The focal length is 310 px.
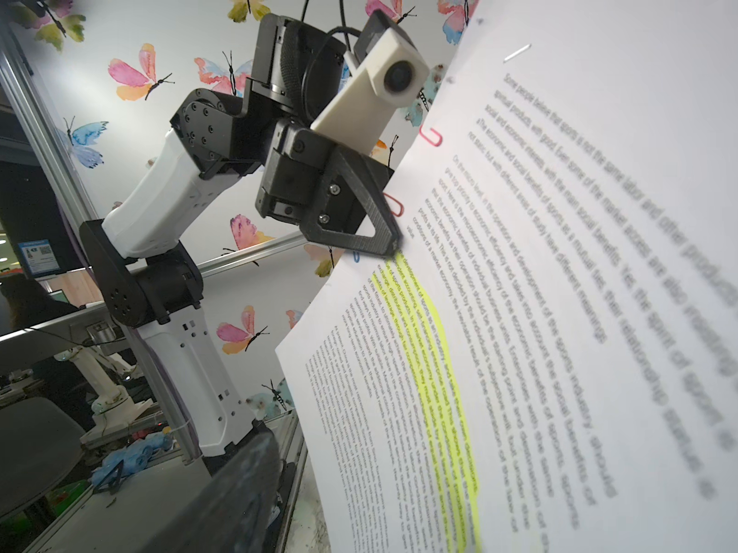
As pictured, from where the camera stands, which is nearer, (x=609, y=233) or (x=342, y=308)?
(x=609, y=233)

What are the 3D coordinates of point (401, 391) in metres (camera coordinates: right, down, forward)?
(0.019, 0.058, 0.168)

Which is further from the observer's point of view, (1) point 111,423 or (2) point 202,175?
(1) point 111,423

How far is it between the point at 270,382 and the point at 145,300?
1.496 feet

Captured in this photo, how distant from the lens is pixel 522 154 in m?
0.110

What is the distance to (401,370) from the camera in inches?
6.64

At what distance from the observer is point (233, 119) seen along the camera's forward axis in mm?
270

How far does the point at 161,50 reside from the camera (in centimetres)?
69.7

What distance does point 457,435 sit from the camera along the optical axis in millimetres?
137

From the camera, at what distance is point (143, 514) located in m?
0.651

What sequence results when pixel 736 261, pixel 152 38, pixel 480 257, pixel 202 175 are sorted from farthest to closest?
pixel 152 38
pixel 202 175
pixel 480 257
pixel 736 261

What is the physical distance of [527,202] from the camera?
0.351ft

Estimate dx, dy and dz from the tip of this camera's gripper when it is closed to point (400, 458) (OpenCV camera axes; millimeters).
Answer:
(8, 42, 72)

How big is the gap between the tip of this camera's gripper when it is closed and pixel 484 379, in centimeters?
5.0

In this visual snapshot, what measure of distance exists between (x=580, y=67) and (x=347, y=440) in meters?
0.211

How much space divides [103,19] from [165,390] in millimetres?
717

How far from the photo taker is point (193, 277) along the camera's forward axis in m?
0.460

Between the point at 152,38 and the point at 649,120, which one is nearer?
the point at 649,120

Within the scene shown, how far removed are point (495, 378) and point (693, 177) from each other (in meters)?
0.086

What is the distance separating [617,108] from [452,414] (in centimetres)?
12.4

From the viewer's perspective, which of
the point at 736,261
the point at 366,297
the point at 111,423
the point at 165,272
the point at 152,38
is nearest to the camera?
the point at 736,261

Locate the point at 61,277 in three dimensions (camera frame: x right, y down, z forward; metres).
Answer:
(-0.691, 0.002, 0.779)

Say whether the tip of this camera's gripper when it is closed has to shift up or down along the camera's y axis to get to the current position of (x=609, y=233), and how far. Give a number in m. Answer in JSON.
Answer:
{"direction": "up", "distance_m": 0.061}

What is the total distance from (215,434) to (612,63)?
0.534 m

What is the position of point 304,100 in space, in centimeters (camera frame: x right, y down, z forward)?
(-4.9, -13.0, 25.0)

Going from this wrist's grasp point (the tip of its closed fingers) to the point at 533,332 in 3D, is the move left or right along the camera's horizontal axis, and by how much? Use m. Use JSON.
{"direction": "right", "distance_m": 0.049}

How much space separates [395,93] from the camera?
0.195 m
